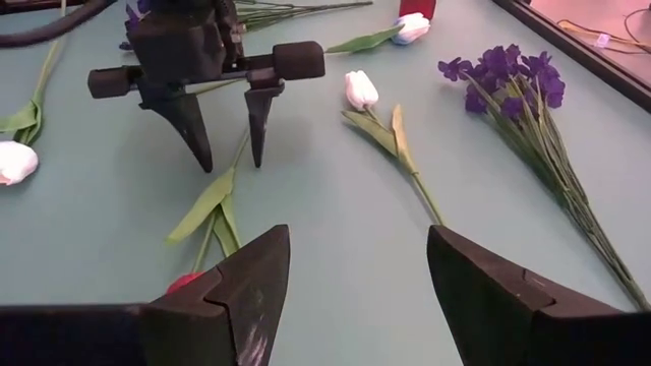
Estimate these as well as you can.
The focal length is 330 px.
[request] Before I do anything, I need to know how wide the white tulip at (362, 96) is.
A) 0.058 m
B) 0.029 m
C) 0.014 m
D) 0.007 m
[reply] B
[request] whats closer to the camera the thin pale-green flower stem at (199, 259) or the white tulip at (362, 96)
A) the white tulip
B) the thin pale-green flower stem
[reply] B
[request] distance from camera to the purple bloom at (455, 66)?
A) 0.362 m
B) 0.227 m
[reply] A
